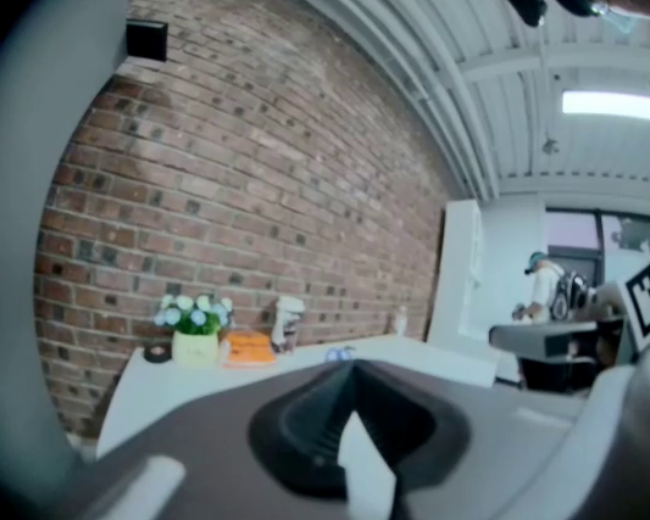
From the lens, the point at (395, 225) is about 1025 mm away.
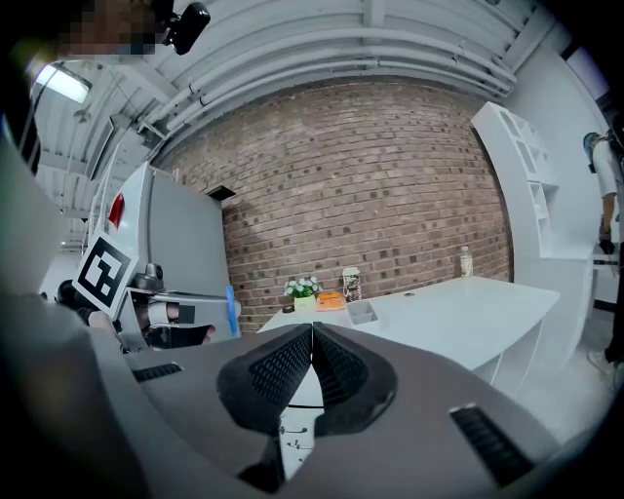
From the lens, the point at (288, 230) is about 865 mm away.
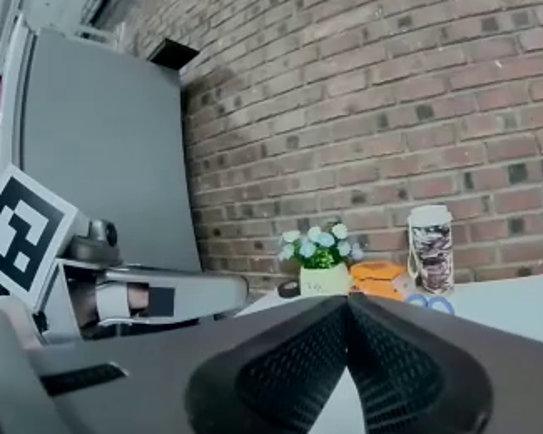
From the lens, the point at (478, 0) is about 300 mm away.
